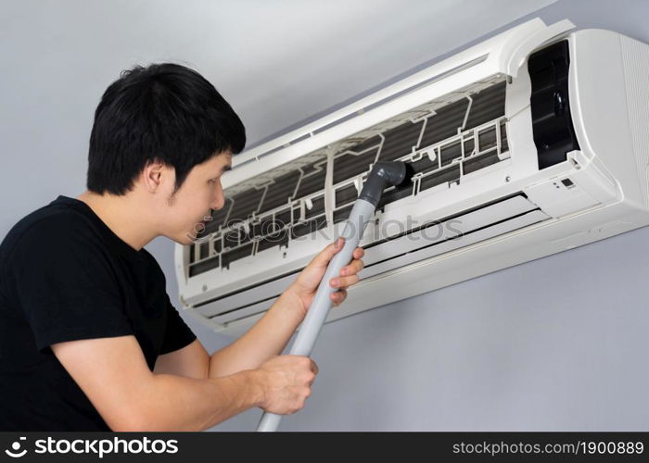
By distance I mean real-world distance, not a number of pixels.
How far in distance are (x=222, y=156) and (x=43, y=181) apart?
118cm

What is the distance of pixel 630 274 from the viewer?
61.9 inches

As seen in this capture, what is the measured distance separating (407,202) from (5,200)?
4.43 ft

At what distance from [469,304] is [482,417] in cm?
23

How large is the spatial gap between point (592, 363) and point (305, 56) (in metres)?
0.93

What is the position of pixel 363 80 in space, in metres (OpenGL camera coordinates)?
(0.09, 0.36, -2.11)

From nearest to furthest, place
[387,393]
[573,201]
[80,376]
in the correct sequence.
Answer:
1. [80,376]
2. [573,201]
3. [387,393]

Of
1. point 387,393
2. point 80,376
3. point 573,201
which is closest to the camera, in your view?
point 80,376

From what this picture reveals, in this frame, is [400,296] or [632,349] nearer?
[632,349]

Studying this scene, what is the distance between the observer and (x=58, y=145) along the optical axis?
2.33 m

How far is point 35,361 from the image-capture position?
1.31 meters

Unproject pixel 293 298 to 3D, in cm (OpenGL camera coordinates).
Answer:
(-6, -12, -163)

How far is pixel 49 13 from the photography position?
186 centimetres

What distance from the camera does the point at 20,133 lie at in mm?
2285

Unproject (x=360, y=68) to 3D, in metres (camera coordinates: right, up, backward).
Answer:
(0.08, 0.38, -2.06)

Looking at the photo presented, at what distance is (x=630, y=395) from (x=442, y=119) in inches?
24.5

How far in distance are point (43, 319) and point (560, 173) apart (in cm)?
85

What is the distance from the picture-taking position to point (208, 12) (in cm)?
186

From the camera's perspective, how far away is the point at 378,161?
5.76 ft

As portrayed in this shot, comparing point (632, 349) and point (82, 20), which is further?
point (82, 20)

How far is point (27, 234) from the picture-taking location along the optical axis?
1270 millimetres

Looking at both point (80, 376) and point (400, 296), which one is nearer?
point (80, 376)

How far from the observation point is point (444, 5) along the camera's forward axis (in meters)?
1.84
